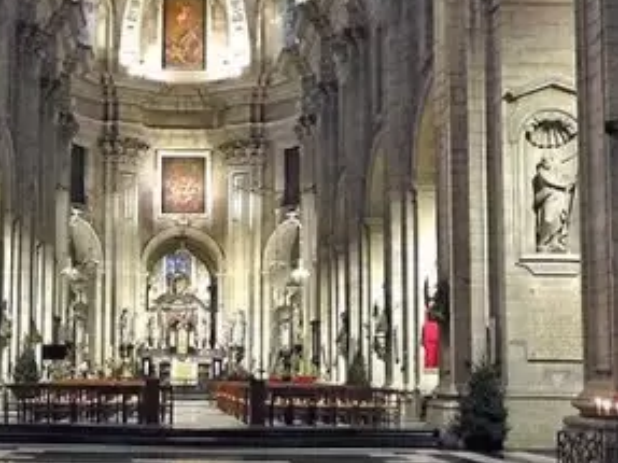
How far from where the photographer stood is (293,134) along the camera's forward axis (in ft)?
184

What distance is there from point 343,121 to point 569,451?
83.3 ft

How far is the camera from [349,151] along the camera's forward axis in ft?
126

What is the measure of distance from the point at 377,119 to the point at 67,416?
508 inches

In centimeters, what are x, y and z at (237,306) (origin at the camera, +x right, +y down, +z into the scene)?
(-336, 354, 5910)

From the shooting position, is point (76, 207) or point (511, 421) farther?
point (76, 207)

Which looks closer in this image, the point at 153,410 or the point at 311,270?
the point at 153,410

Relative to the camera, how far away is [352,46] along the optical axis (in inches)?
1511

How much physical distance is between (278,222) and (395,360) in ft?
86.6

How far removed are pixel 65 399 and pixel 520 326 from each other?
10.6 metres

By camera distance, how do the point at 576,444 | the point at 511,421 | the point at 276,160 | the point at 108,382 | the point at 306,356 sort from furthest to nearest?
the point at 276,160 → the point at 306,356 → the point at 108,382 → the point at 511,421 → the point at 576,444

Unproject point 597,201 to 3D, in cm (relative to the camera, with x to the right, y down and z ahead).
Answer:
(348, -37, 1587)

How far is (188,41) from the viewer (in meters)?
59.9

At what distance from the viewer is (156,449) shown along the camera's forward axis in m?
21.3

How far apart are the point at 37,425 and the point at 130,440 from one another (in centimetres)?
187

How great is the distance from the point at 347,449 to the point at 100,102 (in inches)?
1478

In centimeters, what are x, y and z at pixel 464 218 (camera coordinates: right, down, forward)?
(277, -24, 2328)

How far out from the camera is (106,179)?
5682cm

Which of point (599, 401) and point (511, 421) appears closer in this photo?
point (599, 401)

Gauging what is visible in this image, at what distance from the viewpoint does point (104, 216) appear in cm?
5686

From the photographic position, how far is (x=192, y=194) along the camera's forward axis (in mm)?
59670

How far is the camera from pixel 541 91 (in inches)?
877

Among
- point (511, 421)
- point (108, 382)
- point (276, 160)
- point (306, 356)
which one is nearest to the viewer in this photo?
point (511, 421)
